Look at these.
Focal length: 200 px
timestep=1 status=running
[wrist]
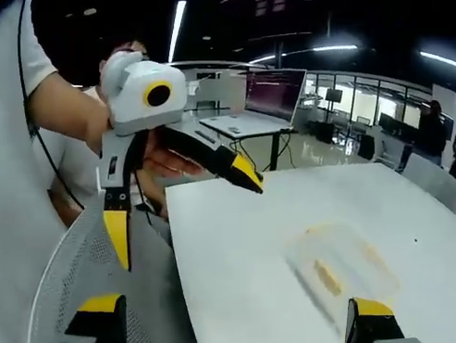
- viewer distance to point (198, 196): 53.0 centimetres.
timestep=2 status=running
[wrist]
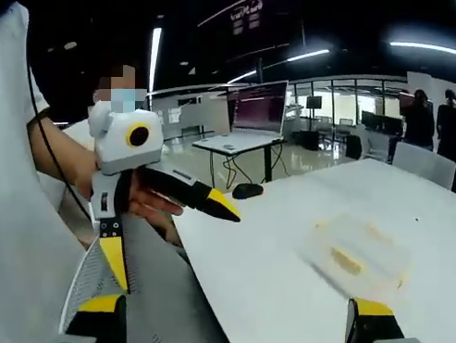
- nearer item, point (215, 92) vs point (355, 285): Point (355, 285).
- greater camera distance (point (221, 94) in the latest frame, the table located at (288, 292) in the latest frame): Point (221, 94) in the latest frame.
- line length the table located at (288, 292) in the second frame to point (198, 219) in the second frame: 31.8 centimetres.
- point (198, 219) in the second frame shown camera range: 51.0 centimetres.
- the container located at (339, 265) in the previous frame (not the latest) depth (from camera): 29.8 centimetres.
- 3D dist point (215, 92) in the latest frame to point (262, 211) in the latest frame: 536.9 centimetres.
